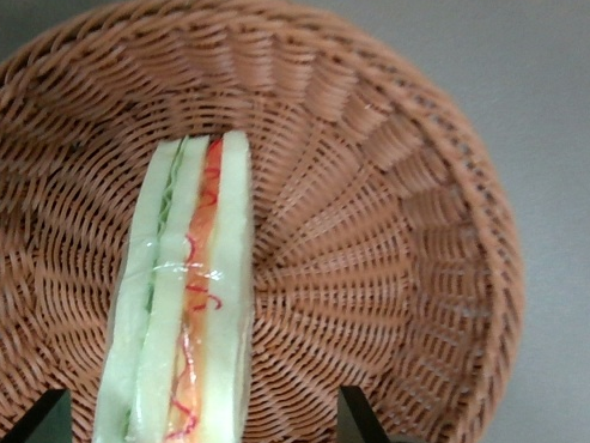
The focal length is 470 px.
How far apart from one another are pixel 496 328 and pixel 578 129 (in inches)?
4.90

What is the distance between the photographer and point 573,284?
0.281 metres

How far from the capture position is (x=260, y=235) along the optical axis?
254mm

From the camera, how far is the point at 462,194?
0.691 feet

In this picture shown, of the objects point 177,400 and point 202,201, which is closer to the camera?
point 177,400

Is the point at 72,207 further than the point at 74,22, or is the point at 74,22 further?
the point at 72,207

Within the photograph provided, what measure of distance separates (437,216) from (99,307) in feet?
0.630

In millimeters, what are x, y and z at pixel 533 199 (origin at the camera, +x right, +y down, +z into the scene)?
(135, -13, 269)

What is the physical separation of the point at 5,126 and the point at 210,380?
0.152 metres

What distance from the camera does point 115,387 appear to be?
6.37 inches

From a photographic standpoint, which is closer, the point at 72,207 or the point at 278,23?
the point at 278,23

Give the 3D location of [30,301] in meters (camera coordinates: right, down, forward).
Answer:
(-0.155, 0.047, 0.263)

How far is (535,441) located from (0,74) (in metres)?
0.364

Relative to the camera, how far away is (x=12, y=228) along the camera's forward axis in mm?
244

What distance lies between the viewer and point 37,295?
26.2cm

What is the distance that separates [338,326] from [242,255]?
3.76 inches

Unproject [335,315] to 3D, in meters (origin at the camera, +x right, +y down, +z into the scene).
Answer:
(0.022, 0.052, 0.261)

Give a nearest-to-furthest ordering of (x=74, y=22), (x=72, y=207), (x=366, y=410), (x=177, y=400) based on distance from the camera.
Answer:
(x=366, y=410) < (x=177, y=400) < (x=74, y=22) < (x=72, y=207)

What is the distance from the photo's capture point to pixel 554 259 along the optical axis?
0.911 ft

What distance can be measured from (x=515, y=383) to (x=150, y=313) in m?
0.237

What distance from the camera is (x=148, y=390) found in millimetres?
158

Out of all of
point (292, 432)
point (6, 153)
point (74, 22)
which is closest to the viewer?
point (74, 22)

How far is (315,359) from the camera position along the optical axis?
0.269 metres
